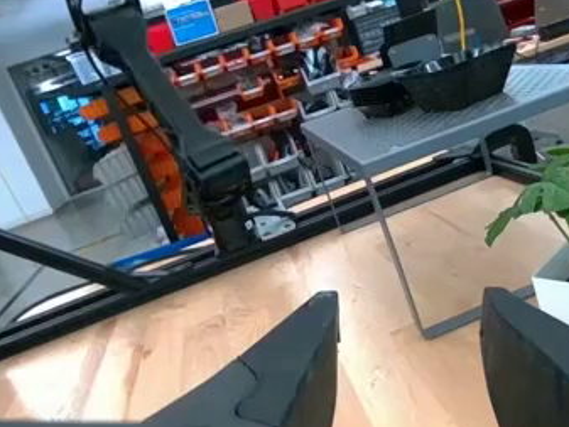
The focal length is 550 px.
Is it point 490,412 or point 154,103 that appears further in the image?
point 154,103

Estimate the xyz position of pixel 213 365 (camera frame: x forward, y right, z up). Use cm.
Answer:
(52.0, -6.4, -14.3)

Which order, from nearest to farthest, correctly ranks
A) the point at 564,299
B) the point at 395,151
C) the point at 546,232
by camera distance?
the point at 564,299 < the point at 395,151 < the point at 546,232

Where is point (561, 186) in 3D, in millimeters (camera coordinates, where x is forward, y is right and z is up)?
(284, 154, 15)

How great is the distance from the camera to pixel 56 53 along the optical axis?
4699 millimetres

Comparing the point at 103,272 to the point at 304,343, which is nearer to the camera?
the point at 304,343

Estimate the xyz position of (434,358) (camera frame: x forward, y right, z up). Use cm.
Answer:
(39.8, 11.4, -11.0)

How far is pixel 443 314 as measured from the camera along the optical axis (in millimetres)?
446

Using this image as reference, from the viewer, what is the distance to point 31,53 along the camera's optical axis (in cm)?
466.7

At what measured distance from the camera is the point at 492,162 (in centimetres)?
72.5

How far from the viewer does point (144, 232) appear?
2850mm

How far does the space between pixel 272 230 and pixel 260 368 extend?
69.6 cm

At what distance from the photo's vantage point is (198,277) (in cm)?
74.9

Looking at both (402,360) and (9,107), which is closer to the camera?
(402,360)

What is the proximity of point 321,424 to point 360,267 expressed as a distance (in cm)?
52.7

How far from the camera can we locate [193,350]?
22.19 inches

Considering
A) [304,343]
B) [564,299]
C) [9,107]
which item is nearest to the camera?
[304,343]

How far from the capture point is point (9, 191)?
15.694 feet

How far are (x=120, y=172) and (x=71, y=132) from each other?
7.892 ft

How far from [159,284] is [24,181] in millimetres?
4540

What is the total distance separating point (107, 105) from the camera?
255.8 centimetres

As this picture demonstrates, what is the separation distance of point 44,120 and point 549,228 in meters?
4.91

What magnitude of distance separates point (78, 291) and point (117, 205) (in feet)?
6.89
